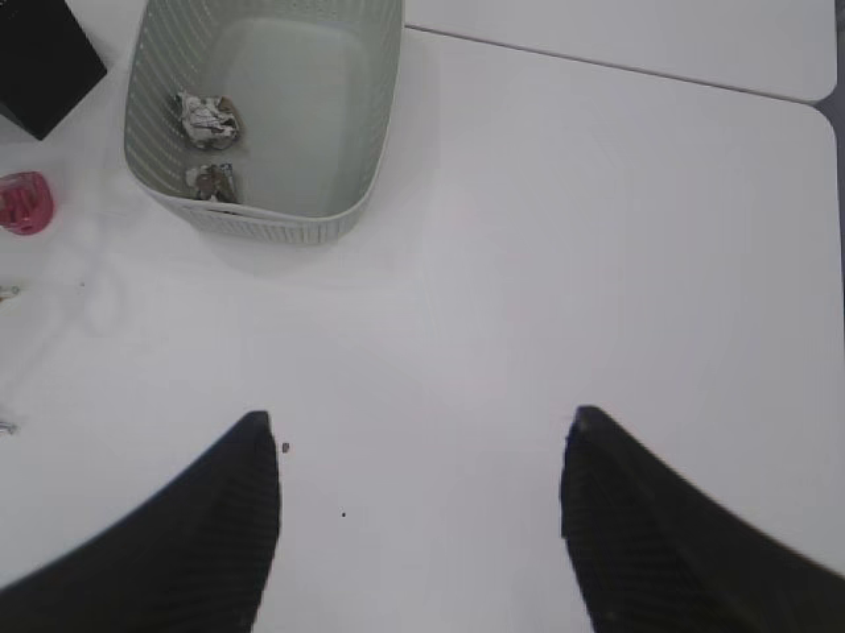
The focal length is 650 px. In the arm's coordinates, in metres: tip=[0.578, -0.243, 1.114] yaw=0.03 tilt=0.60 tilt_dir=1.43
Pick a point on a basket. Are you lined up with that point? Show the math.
Basket: pixel (306, 69)
Going straight down, the gripper lands at: (356, 405)
Error right in the image ≈ -0.038 m
Error up in the image ≈ 0.255 m
Image right, in the arm's axes = (cos(yaw), sin(yaw)) = (cos(0.03), sin(0.03)) = (1.000, 0.030)
Image up, in the arm's axes = (-sin(yaw), cos(yaw)) = (-0.030, 1.000)
Move = error right × image right + error up × image up = -0.038 × (1.000, 0.030) + 0.255 × (-0.030, 1.000) = (-0.046, 0.254) m
New position = tip + move = (0.578, -0.243) + (-0.046, 0.254) = (0.532, 0.011) m
Length of the move = √((-0.046)² + 0.254²) = 0.258 m
Lined up (within 0.02 m)? 0.258 ≥ 0.02, so no
